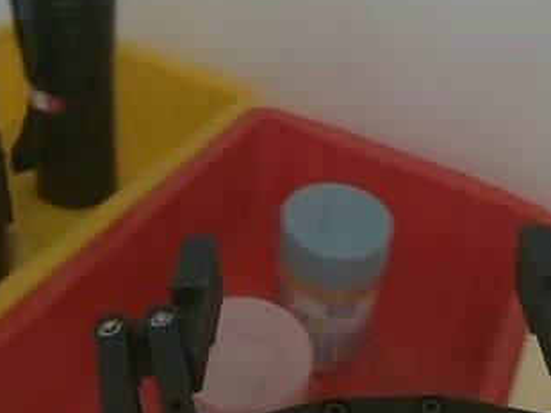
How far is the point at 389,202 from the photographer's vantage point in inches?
14.72

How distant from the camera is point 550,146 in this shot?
1.218ft

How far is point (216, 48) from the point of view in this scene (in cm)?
46.2

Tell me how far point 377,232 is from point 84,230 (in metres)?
0.125

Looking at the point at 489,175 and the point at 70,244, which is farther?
the point at 489,175

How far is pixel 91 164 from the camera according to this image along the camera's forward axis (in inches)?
15.84

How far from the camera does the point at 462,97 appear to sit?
384 mm

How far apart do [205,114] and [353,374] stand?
0.171 metres

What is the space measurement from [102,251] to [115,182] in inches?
5.20

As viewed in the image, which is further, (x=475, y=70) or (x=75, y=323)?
(x=475, y=70)

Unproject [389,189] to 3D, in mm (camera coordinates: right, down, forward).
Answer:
(61, -9, 370)

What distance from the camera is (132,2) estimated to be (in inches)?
19.07

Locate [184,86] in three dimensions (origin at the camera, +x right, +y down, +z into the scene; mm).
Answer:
(-53, -71, 414)

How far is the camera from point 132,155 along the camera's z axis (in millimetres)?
453

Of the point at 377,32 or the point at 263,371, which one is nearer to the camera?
the point at 263,371

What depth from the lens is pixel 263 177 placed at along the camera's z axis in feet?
1.330

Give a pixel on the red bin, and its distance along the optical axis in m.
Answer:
[427,209], 0.365 m
